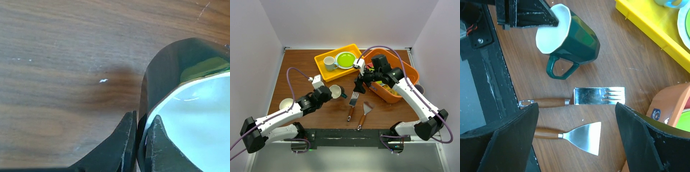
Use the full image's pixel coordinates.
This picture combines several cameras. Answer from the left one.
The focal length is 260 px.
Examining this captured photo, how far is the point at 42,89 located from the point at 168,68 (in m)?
0.155

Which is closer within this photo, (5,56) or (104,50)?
(5,56)

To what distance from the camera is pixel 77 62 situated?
0.275m

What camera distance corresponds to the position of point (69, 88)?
0.892 ft

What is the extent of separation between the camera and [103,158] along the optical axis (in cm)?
8.9

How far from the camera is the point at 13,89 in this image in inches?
10.17

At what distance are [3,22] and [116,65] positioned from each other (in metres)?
0.114

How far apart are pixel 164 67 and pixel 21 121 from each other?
0.536 feet

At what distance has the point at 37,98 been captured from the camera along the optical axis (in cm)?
26.4

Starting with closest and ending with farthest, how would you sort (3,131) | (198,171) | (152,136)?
1. (198,171)
2. (152,136)
3. (3,131)

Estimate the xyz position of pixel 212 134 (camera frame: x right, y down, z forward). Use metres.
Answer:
(0.062, 0.031, 0.161)

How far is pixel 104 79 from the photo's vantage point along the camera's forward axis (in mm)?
282

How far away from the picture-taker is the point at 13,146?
0.257 metres

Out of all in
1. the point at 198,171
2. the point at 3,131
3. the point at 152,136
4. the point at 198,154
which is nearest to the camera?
the point at 198,171

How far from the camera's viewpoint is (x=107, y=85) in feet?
0.927

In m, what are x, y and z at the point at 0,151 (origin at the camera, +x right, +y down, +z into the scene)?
(-0.101, 0.058, 0.254)

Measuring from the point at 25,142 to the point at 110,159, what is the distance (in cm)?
19.3

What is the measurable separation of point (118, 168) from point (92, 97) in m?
0.201

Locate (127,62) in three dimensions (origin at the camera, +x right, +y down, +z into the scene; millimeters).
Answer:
(15, -26, 290)

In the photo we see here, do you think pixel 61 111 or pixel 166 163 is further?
pixel 61 111

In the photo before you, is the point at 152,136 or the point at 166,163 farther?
the point at 152,136

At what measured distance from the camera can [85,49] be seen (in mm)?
278
